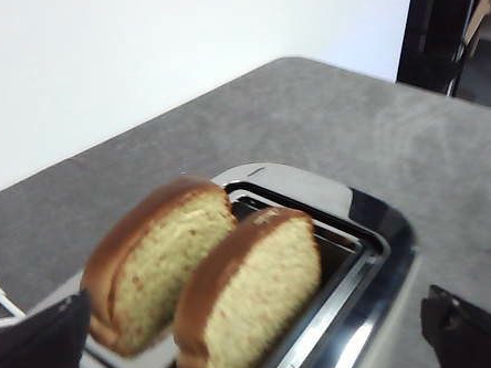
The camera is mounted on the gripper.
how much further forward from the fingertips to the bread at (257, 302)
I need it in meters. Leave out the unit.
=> 0.102
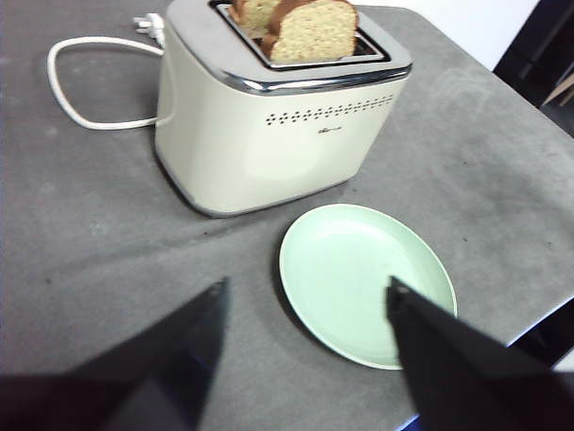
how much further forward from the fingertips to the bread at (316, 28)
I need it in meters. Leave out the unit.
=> 0.318
